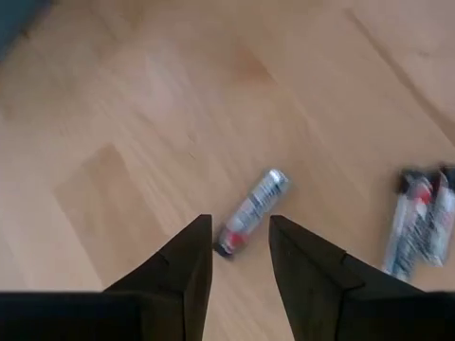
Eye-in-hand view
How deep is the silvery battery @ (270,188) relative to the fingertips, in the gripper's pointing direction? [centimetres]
4.0

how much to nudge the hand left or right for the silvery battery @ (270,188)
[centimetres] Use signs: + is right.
+1.4

